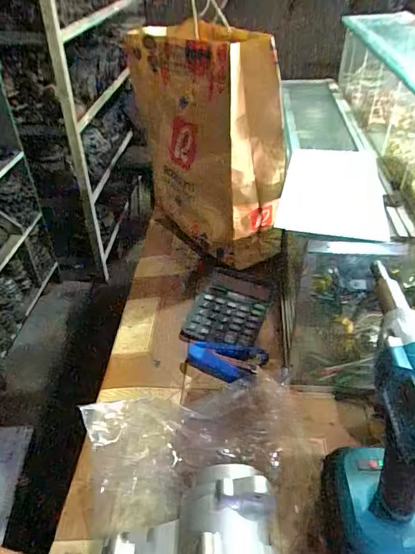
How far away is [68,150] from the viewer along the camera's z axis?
1.90 m

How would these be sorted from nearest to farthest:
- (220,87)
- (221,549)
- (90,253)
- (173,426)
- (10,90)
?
1. (221,549)
2. (173,426)
3. (220,87)
4. (10,90)
5. (90,253)

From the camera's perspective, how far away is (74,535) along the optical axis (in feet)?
1.56

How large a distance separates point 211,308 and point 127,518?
0.34 m

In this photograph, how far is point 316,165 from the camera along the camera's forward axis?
651mm

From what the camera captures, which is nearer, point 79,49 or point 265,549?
point 265,549

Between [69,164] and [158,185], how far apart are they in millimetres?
1177

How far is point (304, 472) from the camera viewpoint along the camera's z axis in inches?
20.79

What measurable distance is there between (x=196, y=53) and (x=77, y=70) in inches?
69.14

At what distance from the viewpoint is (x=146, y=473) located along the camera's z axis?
0.50 meters

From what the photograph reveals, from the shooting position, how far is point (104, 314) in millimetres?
2139

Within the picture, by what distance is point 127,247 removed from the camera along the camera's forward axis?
7.593 ft

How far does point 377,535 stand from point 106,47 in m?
2.20

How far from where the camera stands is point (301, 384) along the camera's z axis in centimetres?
61.5

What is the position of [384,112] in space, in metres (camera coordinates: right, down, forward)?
(0.282, -0.262, 0.673)

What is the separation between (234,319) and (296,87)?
0.50 metres

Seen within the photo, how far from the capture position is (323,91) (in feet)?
2.95

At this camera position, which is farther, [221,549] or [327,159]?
[327,159]

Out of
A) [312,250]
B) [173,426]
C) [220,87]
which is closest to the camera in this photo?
[312,250]

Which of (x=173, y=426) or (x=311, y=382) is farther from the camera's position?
(x=311, y=382)

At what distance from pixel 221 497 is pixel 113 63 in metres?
2.13

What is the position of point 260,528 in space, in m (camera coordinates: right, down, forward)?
(0.048, 0.231, 0.389)

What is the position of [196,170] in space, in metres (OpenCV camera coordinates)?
(-0.021, -0.202, 0.800)
